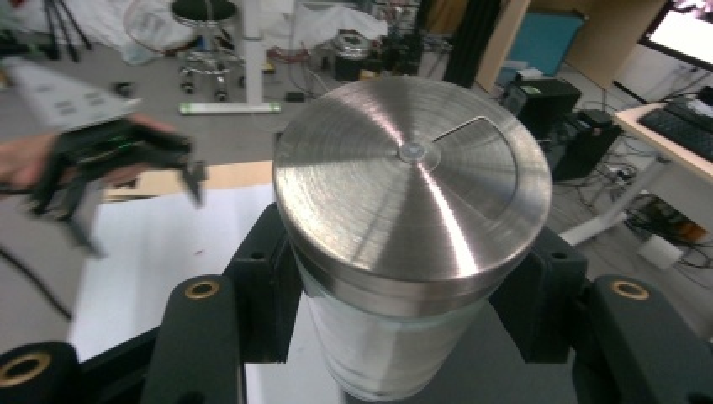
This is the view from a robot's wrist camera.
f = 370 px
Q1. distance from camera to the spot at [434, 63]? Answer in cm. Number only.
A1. 295.6

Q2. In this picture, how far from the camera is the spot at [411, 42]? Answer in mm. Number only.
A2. 2609

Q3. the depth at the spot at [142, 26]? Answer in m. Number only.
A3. 2.193

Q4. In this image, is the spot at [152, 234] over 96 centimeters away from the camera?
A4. no

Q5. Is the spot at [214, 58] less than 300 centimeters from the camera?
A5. yes

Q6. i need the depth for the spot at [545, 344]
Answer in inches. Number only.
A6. 3.1

